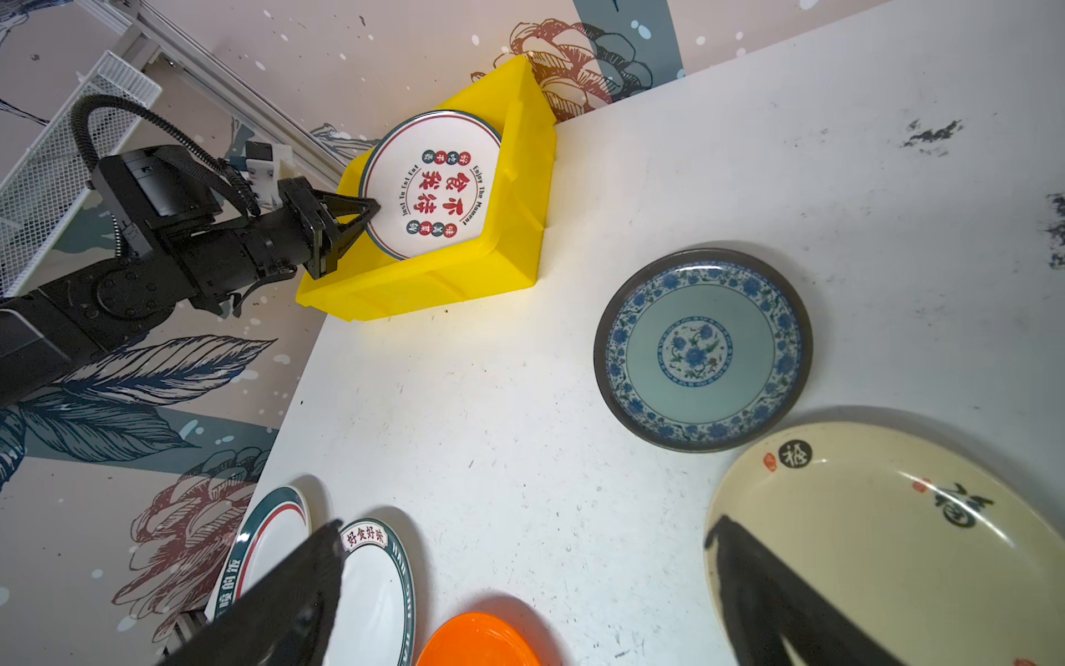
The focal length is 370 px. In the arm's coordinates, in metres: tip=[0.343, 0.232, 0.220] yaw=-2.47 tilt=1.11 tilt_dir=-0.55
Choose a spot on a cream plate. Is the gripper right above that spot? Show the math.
Cream plate: at (878, 553)
Spot straight below the gripper: (705, 552)
Error right in the picture ≈ 0.087 m
Error up in the picture ≈ -0.001 m
Picture right, in the arm's axes = (cos(yaw), sin(yaw)) = (cos(-2.47), sin(-2.47)) = (-0.783, -0.622)
Picture up, in the arm's axes = (-sin(yaw), cos(yaw)) = (0.622, -0.783)
Move = error right × picture right + error up × picture up = 0.087 × (-0.783, -0.622) + (-0.001) × (0.622, -0.783) = (-0.069, -0.053) m
New position = tip + move = (0.343, 0.232) + (-0.069, -0.053) = (0.274, 0.179) m
Length of the move = √((-0.069)² + (-0.053)²) = 0.087 m
Lined up (within 0.02 m)? 0.087 ≥ 0.02, so no
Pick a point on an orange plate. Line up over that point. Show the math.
Orange plate: at (475, 639)
Spot straight below the gripper: (705, 552)
Error right in the picture ≈ -0.178 m
Error up in the picture ≈ -0.052 m
Picture right, in the arm's axes = (cos(yaw), sin(yaw)) = (cos(-2.47), sin(-2.47)) = (-0.783, -0.622)
Picture up, in the arm's axes = (-sin(yaw), cos(yaw)) = (0.622, -0.783)
Move = error right × picture right + error up × picture up = -0.178 × (-0.783, -0.622) + (-0.052) × (0.622, -0.783) = (0.107, 0.151) m
New position = tip + move = (0.343, 0.232) + (0.107, 0.151) = (0.450, 0.383) m
Length of the move = √(0.107² + 0.151²) = 0.185 m
Lined up before the move (within 0.02 m)? 0.185 ≥ 0.02, so no
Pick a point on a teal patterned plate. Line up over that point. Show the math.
Teal patterned plate: at (704, 338)
Spot straight below the gripper: (705, 552)
Error right in the picture ≈ 0.032 m
Error up in the picture ≈ 0.135 m
Picture right, in the arm's axes = (cos(yaw), sin(yaw)) = (cos(-2.47), sin(-2.47)) = (-0.783, -0.622)
Picture up, in the arm's axes = (-sin(yaw), cos(yaw)) = (0.622, -0.783)
Move = error right × picture right + error up × picture up = 0.032 × (-0.783, -0.622) + 0.135 × (0.622, -0.783) = (0.059, -0.126) m
New position = tip + move = (0.343, 0.232) + (0.059, -0.126) = (0.402, 0.106) m
Length of the move = √(0.059² + (-0.126)²) = 0.139 m
Lined up before the move (within 0.02 m)? 0.139 ≥ 0.02, so no
